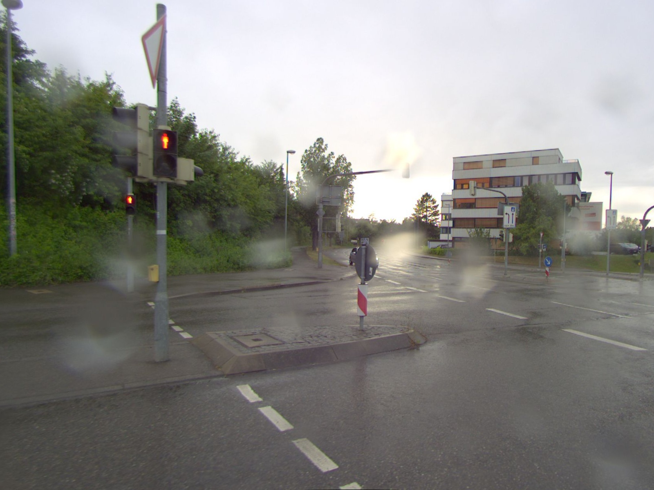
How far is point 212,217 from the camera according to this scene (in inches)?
933

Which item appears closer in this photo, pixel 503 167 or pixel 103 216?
pixel 103 216

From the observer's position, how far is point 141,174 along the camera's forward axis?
5049mm

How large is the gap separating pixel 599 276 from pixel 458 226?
36.7 meters

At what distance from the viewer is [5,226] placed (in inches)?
558

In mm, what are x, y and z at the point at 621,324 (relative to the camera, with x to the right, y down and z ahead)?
(6462, 1673, 8380)

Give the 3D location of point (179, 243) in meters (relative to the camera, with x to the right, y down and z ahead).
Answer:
(-7.13, -0.05, 20.18)

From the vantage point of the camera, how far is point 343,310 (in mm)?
6569

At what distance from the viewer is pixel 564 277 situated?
2274 cm

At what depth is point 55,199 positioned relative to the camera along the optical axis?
56.3 feet

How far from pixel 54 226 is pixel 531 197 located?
5585 centimetres

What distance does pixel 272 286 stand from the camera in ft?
47.3

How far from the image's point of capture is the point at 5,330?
12608 mm

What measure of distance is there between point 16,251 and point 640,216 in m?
40.1

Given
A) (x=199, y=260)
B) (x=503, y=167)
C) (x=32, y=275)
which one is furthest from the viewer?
(x=503, y=167)

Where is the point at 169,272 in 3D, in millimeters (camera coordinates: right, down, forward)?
(-6340, 1068, 16820)

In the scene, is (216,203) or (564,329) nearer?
(564,329)

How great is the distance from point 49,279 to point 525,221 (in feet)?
172

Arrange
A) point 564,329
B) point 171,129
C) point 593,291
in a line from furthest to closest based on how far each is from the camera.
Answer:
1. point 593,291
2. point 564,329
3. point 171,129

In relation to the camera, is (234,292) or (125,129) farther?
(234,292)

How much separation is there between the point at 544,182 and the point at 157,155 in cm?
5764

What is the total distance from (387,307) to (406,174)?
2170 centimetres

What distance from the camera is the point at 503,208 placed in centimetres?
2721
